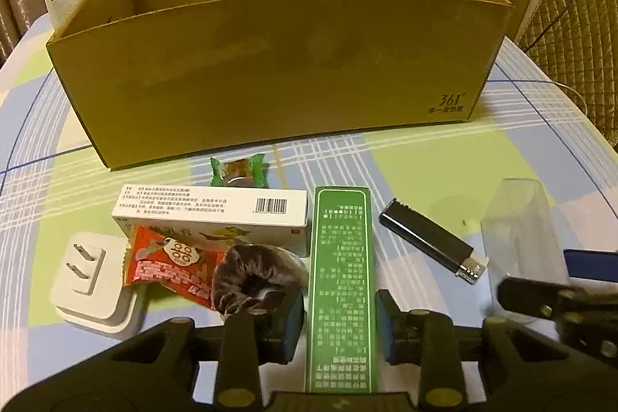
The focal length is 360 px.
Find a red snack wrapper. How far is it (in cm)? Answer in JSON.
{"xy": [183, 268], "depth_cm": 19.3}
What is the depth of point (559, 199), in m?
0.285
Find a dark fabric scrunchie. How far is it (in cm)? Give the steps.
Position in the image: (251, 272)
Endpoints: (211, 289), (285, 258)
Size in the image = sqrt((285 - 211)**2 + (289 - 258)**2) = 80 px
True size ~ 4.5 cm
Depth = focal length * true size / size in the image = 360 * 4.5 / 80 = 20.2 cm
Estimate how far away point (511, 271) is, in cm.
19.9
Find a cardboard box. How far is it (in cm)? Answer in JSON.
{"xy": [249, 36], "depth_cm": 19.8}
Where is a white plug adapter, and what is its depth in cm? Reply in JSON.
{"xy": [90, 295], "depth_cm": 16.9}
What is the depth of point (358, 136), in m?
0.302
